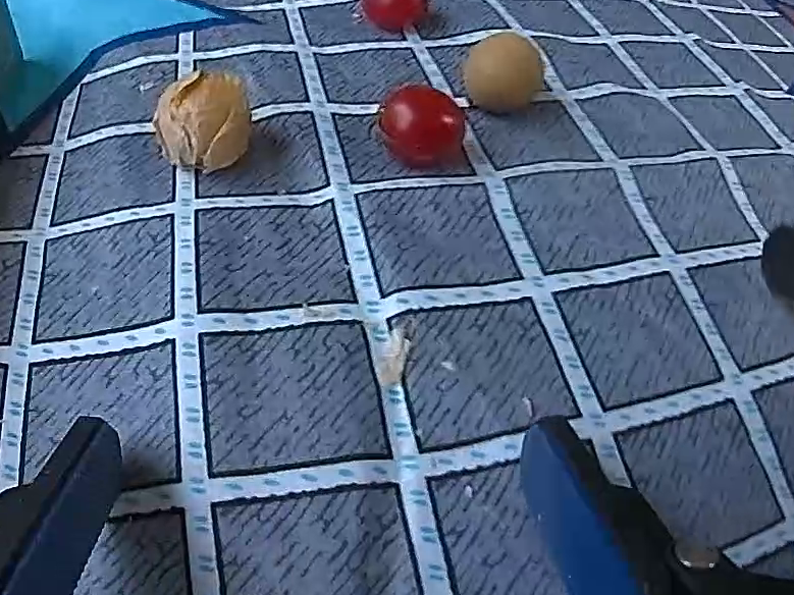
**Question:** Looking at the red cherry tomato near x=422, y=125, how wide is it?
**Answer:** To grasp the red cherry tomato near x=422, y=125, the gripper must open about 0.024 metres.

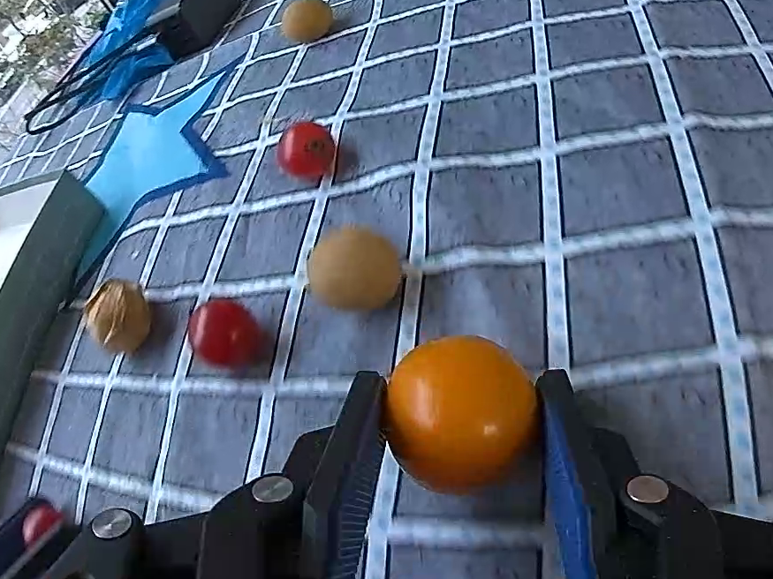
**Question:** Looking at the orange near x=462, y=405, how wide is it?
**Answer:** To grasp the orange near x=462, y=405, the gripper must open about 0.032 metres.

